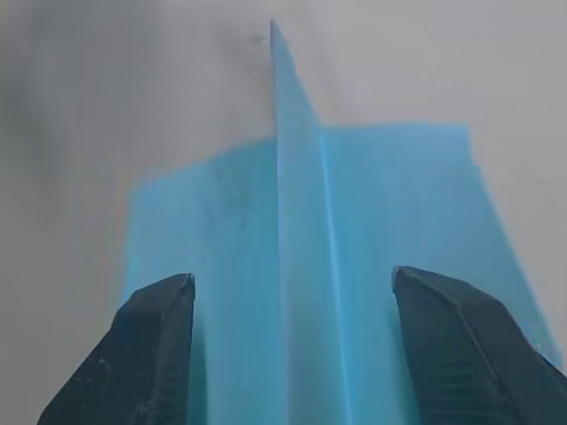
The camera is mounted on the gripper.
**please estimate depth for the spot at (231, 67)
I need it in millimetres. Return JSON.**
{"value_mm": 193}

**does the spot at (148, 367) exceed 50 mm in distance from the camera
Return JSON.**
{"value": true}

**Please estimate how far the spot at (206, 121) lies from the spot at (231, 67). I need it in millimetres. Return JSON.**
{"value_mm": 31}

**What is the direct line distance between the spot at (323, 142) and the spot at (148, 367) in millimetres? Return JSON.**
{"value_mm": 90}

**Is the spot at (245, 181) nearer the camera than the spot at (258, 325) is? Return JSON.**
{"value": false}

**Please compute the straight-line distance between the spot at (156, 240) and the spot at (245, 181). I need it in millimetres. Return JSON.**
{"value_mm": 25}

